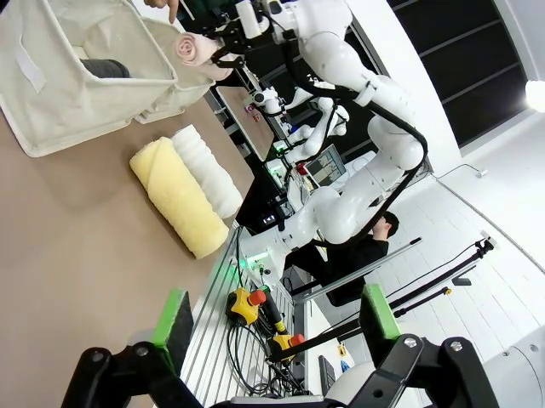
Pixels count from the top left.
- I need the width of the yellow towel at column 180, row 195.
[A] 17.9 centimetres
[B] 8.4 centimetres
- B
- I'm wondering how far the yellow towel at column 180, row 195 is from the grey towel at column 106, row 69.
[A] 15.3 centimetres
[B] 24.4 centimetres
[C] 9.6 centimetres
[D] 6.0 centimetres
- B
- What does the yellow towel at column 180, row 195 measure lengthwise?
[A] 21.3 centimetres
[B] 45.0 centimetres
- A
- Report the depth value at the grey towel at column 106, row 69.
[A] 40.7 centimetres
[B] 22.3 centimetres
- A
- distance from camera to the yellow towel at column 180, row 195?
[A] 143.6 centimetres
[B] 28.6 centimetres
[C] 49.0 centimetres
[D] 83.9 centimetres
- C
